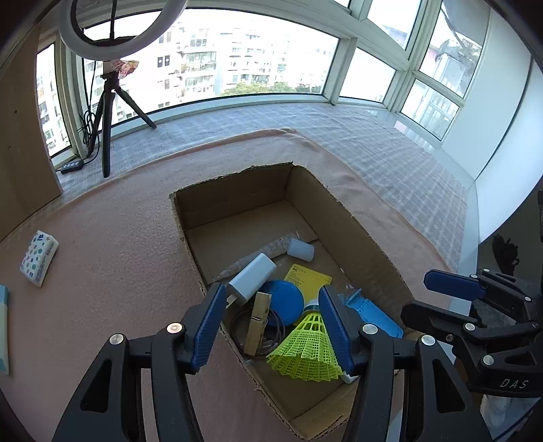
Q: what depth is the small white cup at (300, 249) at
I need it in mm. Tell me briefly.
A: Around 241 millimeters.
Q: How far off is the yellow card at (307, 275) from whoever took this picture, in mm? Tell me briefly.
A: Close to 234 millimeters.
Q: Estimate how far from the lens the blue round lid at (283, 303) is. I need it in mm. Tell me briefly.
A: That's 193 millimeters.
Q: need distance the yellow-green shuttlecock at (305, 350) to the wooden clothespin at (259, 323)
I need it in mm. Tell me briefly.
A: It's about 55 millimeters.
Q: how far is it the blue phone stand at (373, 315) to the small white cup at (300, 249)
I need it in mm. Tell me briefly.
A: Best guess: 113 millimeters.
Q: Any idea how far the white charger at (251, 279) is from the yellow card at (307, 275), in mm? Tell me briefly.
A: Just about 78 millimeters.
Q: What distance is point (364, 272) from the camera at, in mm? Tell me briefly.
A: The depth is 222 millimeters.
